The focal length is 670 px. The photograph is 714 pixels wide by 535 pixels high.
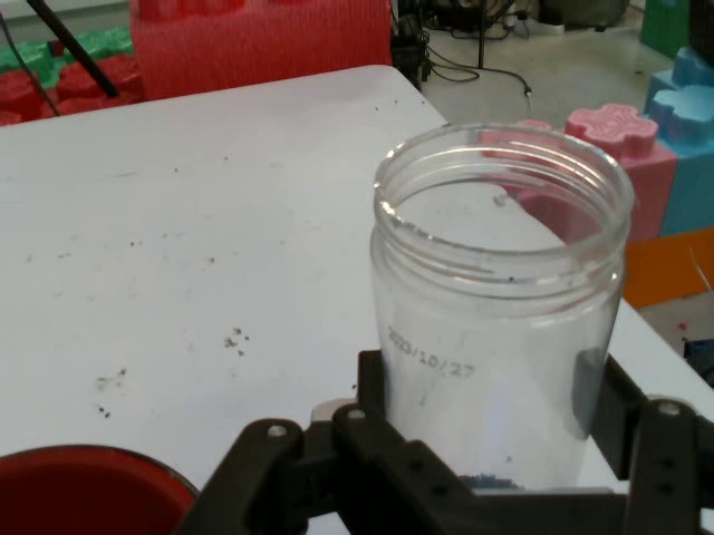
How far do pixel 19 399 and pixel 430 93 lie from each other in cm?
185.5

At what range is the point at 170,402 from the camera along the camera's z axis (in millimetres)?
370

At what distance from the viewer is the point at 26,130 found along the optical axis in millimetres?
689

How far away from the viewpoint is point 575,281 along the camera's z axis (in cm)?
13.4

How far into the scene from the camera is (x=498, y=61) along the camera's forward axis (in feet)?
7.351

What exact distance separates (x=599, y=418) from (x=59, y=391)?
1.033ft

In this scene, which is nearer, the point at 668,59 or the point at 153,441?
the point at 153,441

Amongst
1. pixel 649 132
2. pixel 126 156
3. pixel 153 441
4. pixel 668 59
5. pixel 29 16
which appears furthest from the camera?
pixel 668 59

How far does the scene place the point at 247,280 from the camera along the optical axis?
0.456 m

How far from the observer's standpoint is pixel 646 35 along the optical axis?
88.22 inches

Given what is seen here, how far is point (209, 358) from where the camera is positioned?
15.61 inches

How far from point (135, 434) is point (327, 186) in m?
0.266

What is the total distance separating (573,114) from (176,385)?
88.1 cm

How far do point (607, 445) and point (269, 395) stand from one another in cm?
23.3

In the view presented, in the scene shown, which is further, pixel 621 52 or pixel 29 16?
pixel 621 52

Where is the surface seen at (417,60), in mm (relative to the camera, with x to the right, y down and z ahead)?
(186, -633, 2060)

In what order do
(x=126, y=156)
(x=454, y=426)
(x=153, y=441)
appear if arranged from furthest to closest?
1. (x=126, y=156)
2. (x=153, y=441)
3. (x=454, y=426)

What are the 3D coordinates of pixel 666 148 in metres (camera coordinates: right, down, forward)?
(0.480, -0.186, 1.056)

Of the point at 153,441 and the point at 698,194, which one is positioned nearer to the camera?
the point at 153,441

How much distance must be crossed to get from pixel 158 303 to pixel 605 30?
233.6cm

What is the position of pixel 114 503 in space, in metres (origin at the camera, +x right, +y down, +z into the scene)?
(-0.097, 0.095, 0.273)

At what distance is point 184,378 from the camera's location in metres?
0.385

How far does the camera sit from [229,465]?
128mm
